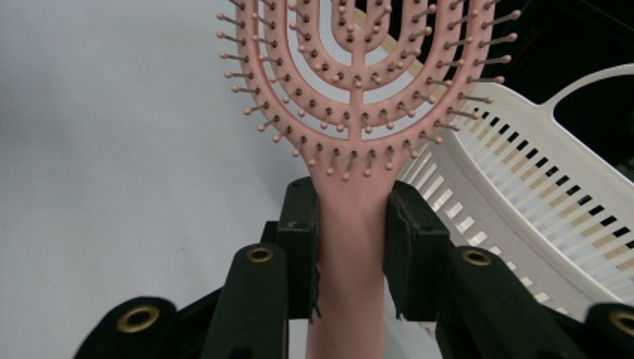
measured depth of the surface at column 268, row 207 ... 8.6 inches
measured depth of the surface at column 148, row 226 ... 7.2 inches
measured depth of the surface at column 91, row 20 ... 11.2 inches
measured depth of the surface at column 29, row 157 ... 7.3 inches
